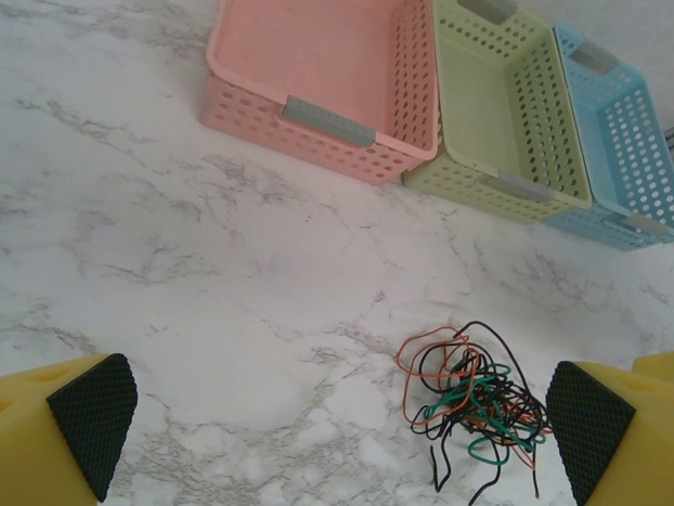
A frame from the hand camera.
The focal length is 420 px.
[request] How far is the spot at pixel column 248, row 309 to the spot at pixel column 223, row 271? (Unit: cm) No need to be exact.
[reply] 4 cm
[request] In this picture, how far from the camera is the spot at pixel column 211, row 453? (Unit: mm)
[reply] 296 mm
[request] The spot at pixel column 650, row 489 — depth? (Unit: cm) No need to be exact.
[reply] 7 cm
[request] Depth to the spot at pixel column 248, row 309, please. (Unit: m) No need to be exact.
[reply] 0.34 m
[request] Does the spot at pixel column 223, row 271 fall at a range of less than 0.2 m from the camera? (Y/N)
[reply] N
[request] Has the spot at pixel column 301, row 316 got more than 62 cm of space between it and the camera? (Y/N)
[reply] N
